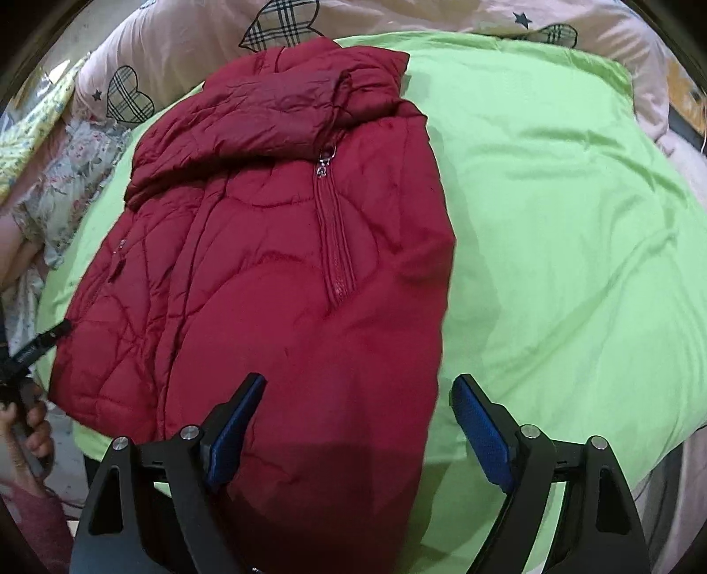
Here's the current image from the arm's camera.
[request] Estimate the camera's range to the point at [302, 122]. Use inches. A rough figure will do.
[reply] 8 in
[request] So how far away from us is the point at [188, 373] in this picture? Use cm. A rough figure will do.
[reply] 14 cm
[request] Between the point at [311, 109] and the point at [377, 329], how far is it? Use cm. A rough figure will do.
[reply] 23 cm
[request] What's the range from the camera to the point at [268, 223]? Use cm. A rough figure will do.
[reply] 20 cm
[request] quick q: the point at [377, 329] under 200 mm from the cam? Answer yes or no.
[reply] Yes
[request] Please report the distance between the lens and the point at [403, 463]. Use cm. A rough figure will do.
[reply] 10 cm
